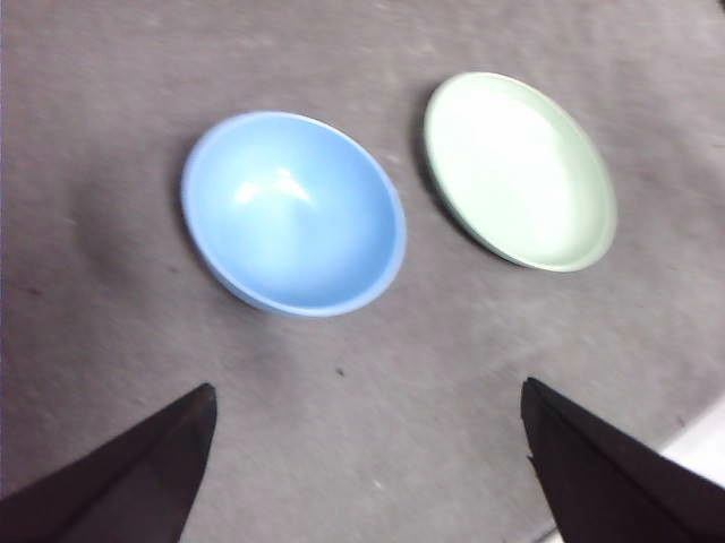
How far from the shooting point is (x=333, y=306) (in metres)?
0.310

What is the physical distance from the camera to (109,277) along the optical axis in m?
0.306

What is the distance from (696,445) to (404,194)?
34.1 centimetres

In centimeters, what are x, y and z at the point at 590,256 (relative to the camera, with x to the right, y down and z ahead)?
(19.8, -1.4, 46.5)

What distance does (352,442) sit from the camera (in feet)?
1.084

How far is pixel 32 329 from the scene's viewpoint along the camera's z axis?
0.280 m

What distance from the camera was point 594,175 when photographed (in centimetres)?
51.0

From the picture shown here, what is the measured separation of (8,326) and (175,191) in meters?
0.125

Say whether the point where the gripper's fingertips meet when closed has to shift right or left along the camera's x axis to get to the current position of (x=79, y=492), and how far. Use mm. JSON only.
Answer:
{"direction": "left", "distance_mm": 44}

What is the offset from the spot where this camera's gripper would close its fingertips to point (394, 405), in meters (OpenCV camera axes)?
(0.015, 0.062, 0.229)

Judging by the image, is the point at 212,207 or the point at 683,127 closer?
the point at 212,207

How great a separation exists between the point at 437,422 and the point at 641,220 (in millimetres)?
349

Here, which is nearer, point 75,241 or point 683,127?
point 75,241

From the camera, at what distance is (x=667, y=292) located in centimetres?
52.3

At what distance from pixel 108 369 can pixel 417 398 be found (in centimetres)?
19.6

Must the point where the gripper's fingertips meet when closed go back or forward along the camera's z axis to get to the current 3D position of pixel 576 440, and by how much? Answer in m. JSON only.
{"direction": "back", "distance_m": 0.030}

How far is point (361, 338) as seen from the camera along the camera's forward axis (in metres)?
0.362

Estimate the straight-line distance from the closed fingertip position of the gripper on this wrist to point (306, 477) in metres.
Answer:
0.214

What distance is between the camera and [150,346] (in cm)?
30.2

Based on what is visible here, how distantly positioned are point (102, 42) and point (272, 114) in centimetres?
14.2

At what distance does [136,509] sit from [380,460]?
26.2cm

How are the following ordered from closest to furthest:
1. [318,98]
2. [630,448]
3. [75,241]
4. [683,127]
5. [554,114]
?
[630,448]
[75,241]
[318,98]
[554,114]
[683,127]

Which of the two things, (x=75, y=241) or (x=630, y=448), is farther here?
(x=75, y=241)

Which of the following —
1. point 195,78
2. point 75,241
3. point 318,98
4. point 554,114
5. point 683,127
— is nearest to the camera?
point 75,241

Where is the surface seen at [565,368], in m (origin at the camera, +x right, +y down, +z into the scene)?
(0.162, 0.080, 0.429)

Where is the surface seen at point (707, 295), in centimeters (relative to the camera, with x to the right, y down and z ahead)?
(35.8, 2.5, 55.0)

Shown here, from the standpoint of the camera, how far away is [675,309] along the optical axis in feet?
1.700
